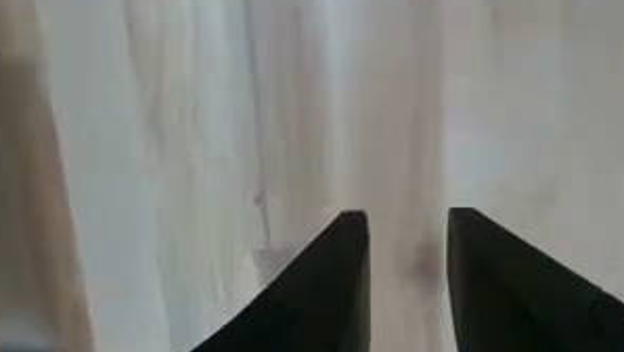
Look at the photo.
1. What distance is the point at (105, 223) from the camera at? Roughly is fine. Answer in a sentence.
The point at (105, 223) sits about 324 millimeters away.
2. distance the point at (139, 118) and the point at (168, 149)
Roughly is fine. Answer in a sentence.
It's about 19 millimeters.
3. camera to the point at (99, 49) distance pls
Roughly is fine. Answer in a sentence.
It's roughly 292 millimeters from the lens.
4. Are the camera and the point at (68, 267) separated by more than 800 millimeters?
No
